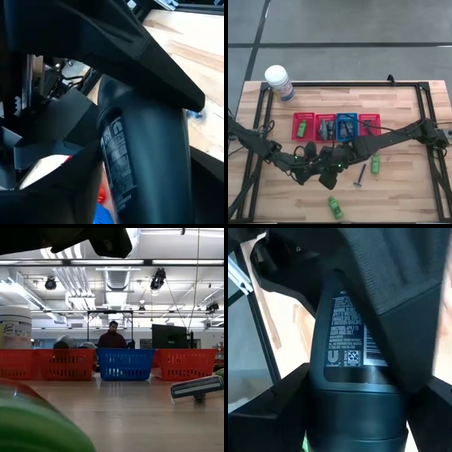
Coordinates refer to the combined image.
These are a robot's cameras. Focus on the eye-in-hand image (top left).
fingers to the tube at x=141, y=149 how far Around 4.0 cm to the tube at x=141, y=149.
